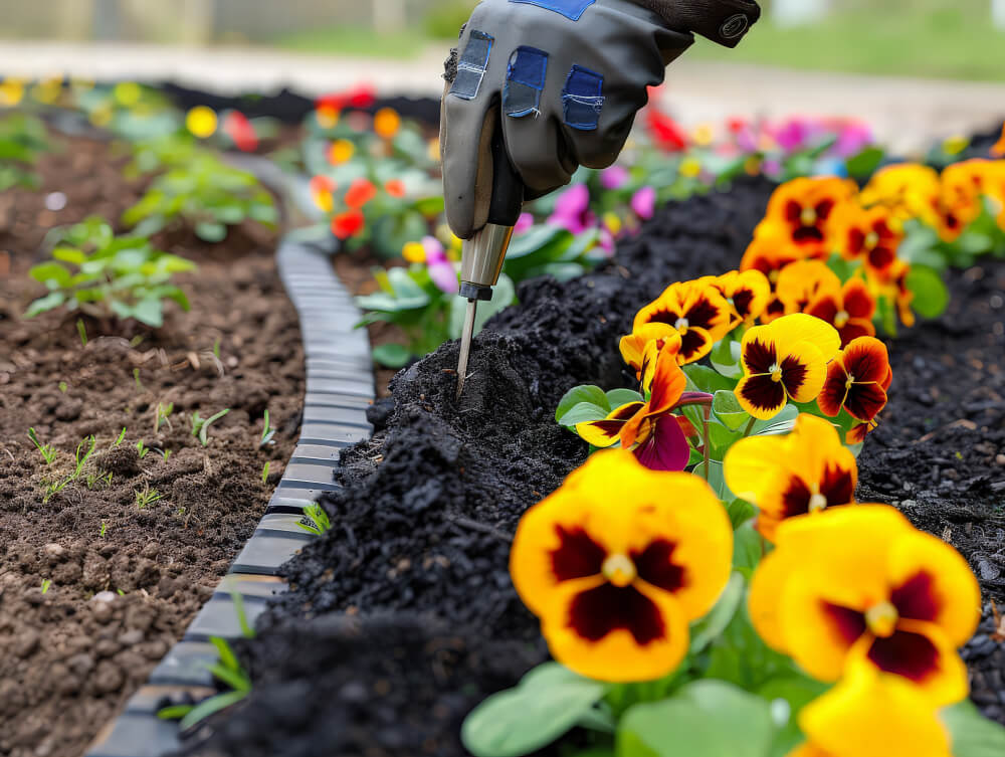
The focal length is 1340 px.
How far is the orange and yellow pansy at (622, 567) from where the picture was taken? The orange and yellow pansy at (622, 567) lies at roughly 402 millimeters from the camera.
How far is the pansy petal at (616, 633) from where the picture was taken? The pansy petal at (616, 633) lies at roughly 395 millimeters from the camera.
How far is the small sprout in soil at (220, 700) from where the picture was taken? The small sprout in soil at (220, 700) lies at roughly 424 millimeters from the camera.
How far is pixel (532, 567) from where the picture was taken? Pixel (532, 567) lies at roughly 400 millimeters from the camera.
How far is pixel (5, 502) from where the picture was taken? Pixel (5, 502) lies at roughly 560 millimeters from the camera.
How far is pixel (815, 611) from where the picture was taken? Pixel (815, 611) lies at roughly 382 millimeters from the camera.
